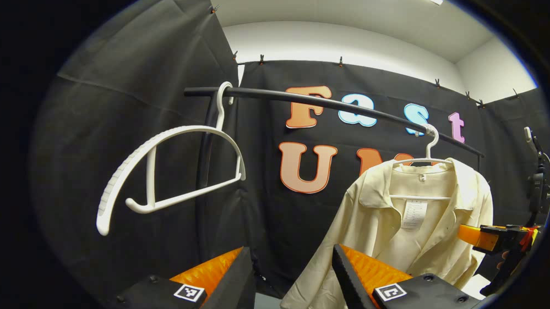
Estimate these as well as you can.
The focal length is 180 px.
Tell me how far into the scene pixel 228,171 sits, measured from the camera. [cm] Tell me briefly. In this image, the depth of pixel 228,171 is roughly 98.0 centimeters.
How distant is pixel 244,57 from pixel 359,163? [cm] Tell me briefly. Taking depth into account, pixel 359,163 and pixel 244,57 are 130.4 centimeters apart.
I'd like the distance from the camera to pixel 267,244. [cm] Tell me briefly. The camera sees pixel 267,244 at a depth of 102.7 centimeters.
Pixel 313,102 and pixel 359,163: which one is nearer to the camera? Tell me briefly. Comparing how far pixel 313,102 and pixel 359,163 are from the camera, the nearer is pixel 313,102.
